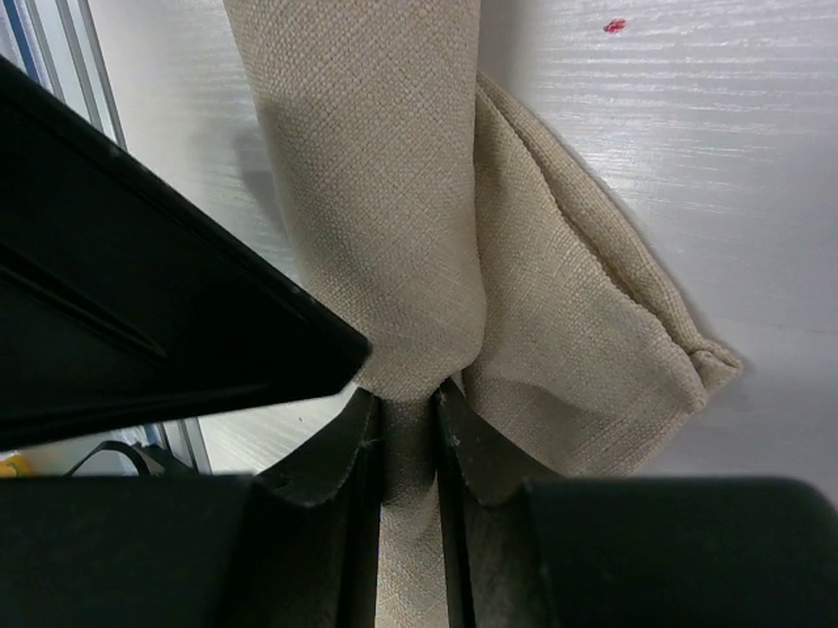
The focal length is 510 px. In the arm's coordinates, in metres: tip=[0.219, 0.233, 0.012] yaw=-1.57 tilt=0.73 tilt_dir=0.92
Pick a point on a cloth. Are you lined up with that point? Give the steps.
Cloth: pixel (447, 225)
Going straight down, the gripper lands at: (430, 370)
Offset right in the image ≈ 0.014 m
Offset up in the image ≈ 0.052 m
Image right, in the arm's axes = (cos(yaw), sin(yaw)) = (cos(-1.57), sin(-1.57)) = (0.001, -1.000)
Image up, in the arm's axes = (-sin(yaw), cos(yaw)) = (1.000, 0.001)
Move = offset right · image right + offset up · image up = 0.014 · (0.001, -1.000) + 0.052 · (1.000, 0.001) = (0.052, -0.014) m
Goal = tip + move = (0.219, 0.233) + (0.052, -0.014) = (0.271, 0.219) m
Length of the move = √(0.052² + (-0.014)²) = 0.054 m
Lined up (within 0.02 m)? 0.054 ≥ 0.02, so no
